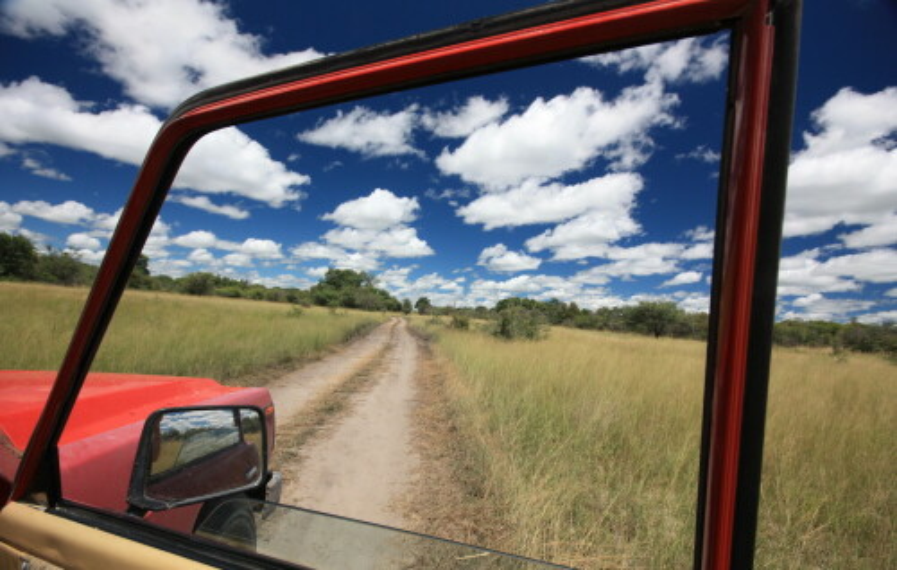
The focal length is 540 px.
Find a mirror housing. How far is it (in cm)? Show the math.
Position in the image: (198, 456)
Opposite edges: (131, 479), (266, 432)
Size in pixels = sqrt((266 - 131)**2 + (479 - 432)**2) = 143 px
Real size ~ 21.0 cm
Depth = focal length * real size / size in pixels = 540 * 21.0 / 143 = 79.3 cm
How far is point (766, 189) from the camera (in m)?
0.462
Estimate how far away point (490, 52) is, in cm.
51.6
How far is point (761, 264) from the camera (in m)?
0.463
